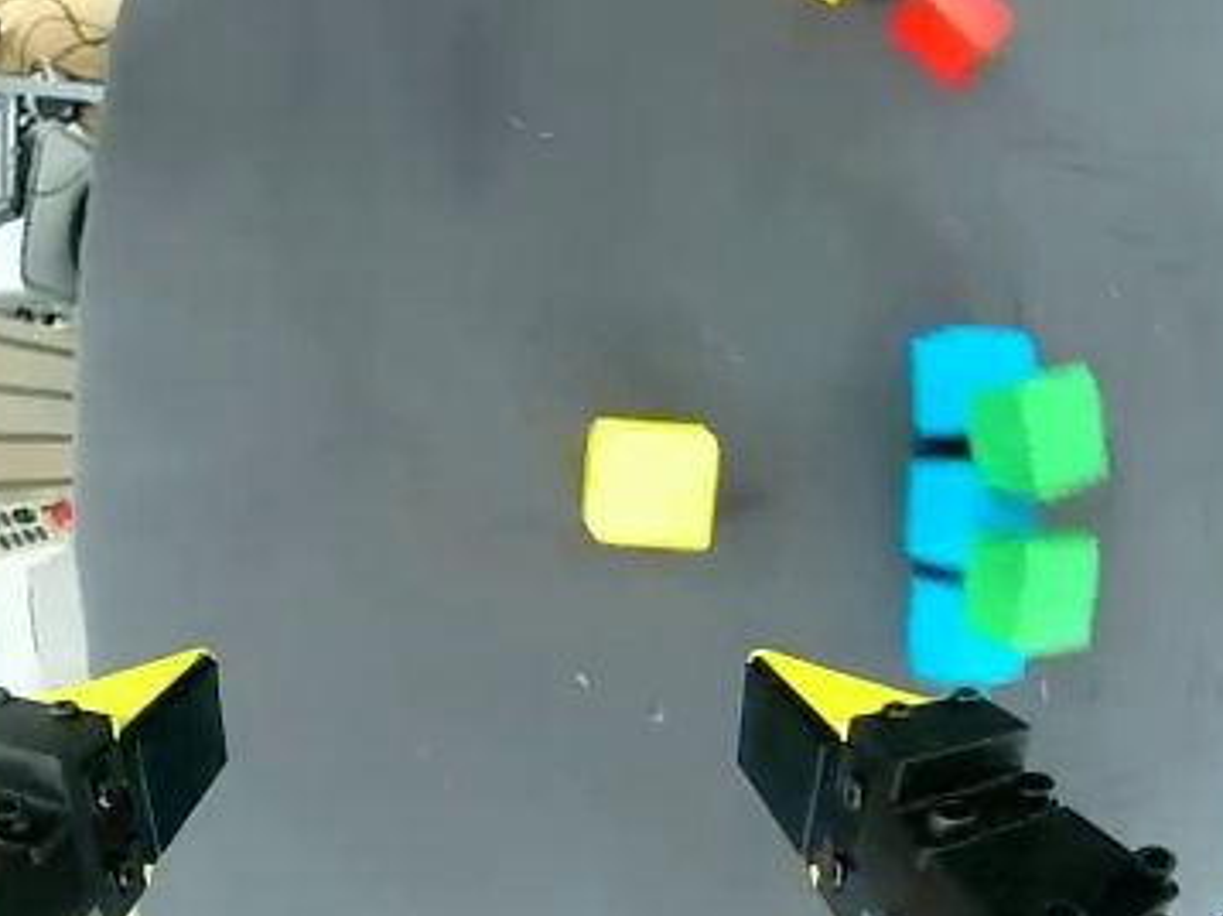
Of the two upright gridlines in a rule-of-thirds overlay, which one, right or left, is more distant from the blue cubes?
left
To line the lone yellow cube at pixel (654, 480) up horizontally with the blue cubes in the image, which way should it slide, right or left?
right
